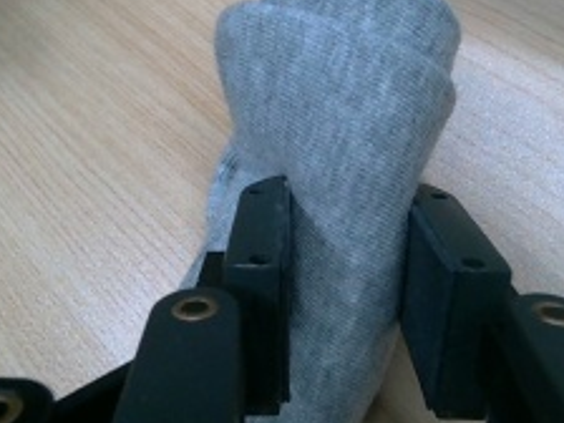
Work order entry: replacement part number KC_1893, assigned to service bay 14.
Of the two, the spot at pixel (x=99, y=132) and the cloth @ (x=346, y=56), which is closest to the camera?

the cloth @ (x=346, y=56)

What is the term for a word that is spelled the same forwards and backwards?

Such a word is called a palindrome.

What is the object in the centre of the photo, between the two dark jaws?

It is a rolled or folded piece of grey knitted fabric that resembles a sock.

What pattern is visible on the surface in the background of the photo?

The surface displays a pale wood-grain pattern of fine streaks.

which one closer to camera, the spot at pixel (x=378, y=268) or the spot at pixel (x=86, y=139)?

the spot at pixel (x=378, y=268)

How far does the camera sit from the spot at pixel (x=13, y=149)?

170 mm

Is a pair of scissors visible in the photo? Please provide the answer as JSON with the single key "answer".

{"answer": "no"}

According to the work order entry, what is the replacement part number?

The replacement part number is KC_1893.

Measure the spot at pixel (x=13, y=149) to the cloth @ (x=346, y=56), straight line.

129 mm

